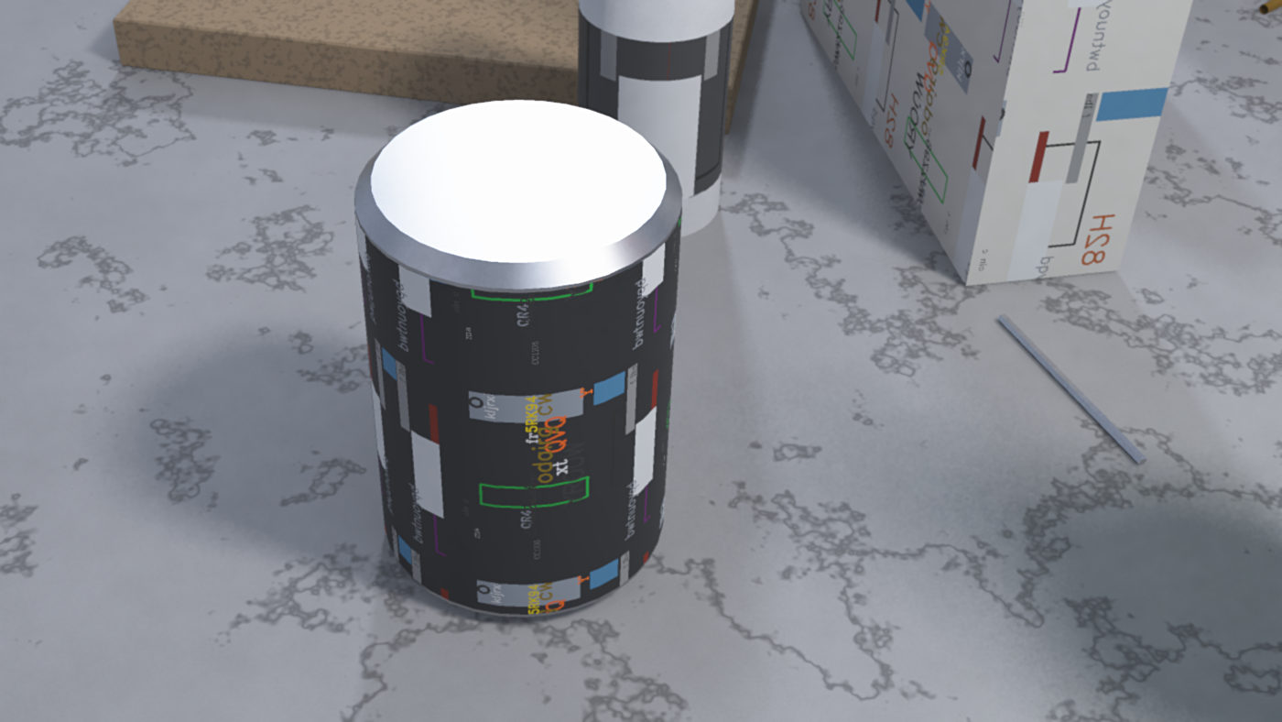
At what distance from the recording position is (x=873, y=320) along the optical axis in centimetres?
50.6

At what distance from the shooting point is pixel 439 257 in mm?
339

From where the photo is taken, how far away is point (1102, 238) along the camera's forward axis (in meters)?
0.519

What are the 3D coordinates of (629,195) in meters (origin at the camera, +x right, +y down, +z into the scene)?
(-0.003, -0.037, 0.357)

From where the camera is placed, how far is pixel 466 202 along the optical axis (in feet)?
1.159

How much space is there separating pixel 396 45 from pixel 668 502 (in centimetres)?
23.6

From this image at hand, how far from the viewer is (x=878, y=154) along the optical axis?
58.2 cm

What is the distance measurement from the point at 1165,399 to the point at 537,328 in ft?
0.743

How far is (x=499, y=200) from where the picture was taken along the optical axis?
354 millimetres

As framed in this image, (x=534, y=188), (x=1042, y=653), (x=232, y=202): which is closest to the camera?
(x=534, y=188)

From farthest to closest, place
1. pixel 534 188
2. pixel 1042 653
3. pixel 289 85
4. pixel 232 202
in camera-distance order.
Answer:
pixel 289 85 > pixel 232 202 > pixel 1042 653 > pixel 534 188

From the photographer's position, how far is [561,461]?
1.212ft

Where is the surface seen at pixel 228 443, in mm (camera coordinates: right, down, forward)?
(-116, 23, 452)

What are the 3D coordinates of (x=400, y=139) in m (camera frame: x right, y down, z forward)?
(-0.056, -0.051, 0.372)

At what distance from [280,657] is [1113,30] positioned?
0.957 ft

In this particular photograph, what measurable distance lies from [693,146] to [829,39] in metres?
0.141

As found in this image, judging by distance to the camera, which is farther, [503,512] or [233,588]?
[233,588]

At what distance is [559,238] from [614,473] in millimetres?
65

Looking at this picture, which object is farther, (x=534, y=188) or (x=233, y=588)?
(x=233, y=588)

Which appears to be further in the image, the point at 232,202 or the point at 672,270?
the point at 232,202

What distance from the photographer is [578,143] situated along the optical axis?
1.225ft

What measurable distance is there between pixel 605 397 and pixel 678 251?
0.037m

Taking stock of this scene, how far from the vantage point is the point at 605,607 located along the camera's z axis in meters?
0.409
